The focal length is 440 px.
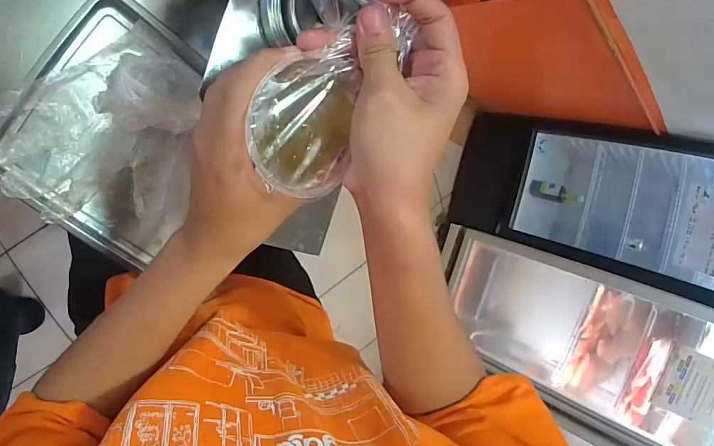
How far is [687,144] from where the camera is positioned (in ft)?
4.172

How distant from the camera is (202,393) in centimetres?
28.5

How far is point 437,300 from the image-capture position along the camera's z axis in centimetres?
30.7

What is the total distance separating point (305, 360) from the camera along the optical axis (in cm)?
39.9

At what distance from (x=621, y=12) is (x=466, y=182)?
1063 millimetres

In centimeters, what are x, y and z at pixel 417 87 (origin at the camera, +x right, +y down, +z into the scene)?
(3.8, -8.0, 25.2)

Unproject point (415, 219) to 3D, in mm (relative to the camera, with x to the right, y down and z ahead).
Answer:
(37, -2, 271)

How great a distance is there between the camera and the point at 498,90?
1642 millimetres

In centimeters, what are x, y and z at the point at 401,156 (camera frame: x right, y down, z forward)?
(2.6, -3.8, 25.2)

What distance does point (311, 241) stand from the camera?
1.940 ft

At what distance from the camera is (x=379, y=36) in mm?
247

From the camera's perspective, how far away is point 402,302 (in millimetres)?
306

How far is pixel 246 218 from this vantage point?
10.99 inches
